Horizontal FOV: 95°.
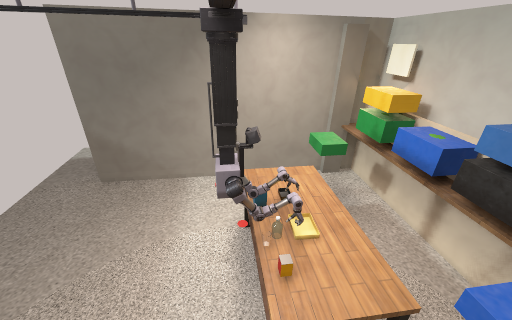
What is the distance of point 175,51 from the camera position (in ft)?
10.977

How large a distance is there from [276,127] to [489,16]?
2.773 metres

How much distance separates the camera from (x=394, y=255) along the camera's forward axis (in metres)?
2.800

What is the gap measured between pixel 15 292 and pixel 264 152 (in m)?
3.509

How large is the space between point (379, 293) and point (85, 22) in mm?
4279

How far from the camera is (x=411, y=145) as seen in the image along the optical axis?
2.571 metres

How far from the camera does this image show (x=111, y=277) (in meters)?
2.468

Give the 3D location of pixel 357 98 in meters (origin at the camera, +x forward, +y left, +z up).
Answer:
(4.070, -1.760, 1.067)

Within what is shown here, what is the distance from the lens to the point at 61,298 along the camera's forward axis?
2.260 m

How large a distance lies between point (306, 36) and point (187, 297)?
12.129ft

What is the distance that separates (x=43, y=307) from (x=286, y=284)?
92.18 inches

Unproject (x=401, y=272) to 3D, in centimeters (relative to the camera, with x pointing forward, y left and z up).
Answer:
(259.4, -160.8, -124.3)

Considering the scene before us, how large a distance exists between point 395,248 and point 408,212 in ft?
2.192

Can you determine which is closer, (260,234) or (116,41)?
(260,234)

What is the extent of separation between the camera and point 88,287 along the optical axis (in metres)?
2.365

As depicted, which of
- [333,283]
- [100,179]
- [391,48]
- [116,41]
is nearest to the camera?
[333,283]

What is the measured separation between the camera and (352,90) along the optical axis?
3.866 m

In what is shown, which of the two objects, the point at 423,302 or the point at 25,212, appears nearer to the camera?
the point at 423,302

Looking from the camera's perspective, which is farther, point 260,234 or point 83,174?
point 83,174

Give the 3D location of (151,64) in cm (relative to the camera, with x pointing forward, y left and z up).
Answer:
(337.6, 150.3, 137.4)

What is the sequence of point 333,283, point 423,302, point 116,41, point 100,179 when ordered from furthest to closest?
point 100,179
point 116,41
point 423,302
point 333,283

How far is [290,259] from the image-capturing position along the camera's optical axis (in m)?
1.547

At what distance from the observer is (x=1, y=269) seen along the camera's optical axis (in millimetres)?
2526
